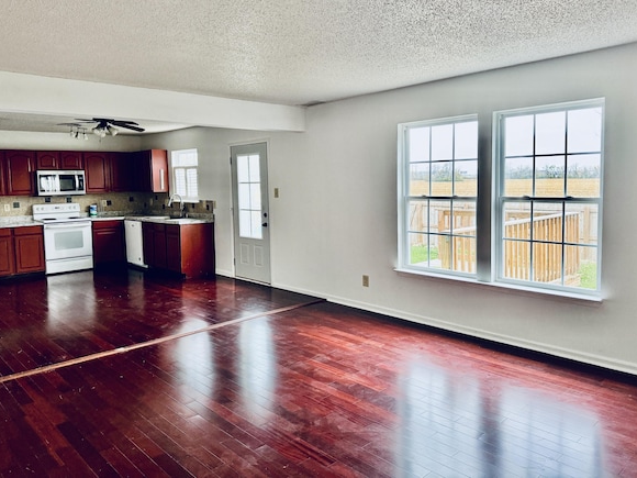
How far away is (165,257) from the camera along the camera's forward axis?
25.8ft

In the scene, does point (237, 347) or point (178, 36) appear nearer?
point (178, 36)

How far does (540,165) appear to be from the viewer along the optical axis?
13.6 feet

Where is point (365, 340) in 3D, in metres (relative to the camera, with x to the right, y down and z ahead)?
(0.42, 0.91, 4.57)

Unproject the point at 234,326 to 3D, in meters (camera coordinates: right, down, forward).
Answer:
(-0.84, 0.87, 5.04)

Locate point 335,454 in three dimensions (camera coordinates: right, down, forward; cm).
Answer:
(9, 114, 269)

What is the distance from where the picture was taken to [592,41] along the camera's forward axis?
346cm

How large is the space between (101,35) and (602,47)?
3.39m

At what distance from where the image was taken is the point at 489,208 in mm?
4468

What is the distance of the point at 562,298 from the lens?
401cm

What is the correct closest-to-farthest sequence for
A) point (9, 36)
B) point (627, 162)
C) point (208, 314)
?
point (9, 36) → point (627, 162) → point (208, 314)

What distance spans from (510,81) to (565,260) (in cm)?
153

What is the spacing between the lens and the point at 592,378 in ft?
12.0

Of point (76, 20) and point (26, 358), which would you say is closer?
point (76, 20)

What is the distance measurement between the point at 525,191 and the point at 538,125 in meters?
0.54

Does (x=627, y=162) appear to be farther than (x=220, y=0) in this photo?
Yes

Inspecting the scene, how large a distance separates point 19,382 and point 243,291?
10.5 feet

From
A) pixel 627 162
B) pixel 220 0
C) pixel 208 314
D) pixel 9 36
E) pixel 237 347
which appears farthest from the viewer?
pixel 208 314

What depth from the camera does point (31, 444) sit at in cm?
281

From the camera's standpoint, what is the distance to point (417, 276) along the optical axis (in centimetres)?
506

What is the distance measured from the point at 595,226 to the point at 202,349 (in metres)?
3.30

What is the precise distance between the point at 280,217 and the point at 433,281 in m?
2.45

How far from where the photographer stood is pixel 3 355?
4253 mm
